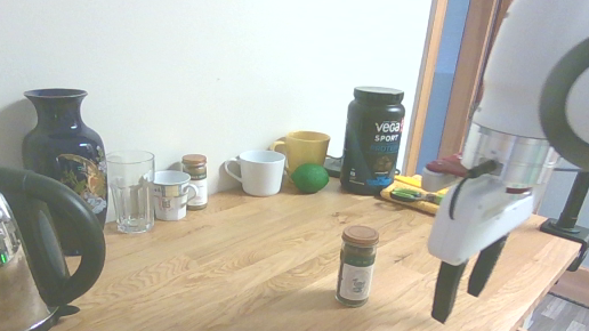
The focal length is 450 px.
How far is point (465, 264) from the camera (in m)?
0.48
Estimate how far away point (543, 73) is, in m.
0.39
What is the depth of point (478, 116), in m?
0.45
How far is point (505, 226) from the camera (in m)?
0.50
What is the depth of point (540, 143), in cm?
41.8
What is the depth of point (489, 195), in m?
0.43
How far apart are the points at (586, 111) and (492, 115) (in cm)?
13.0
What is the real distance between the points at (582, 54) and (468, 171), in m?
0.13
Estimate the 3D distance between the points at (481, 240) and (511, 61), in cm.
17.4
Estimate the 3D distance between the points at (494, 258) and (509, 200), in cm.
9.5
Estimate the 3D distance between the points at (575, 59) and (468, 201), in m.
0.14
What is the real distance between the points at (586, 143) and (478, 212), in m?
0.12
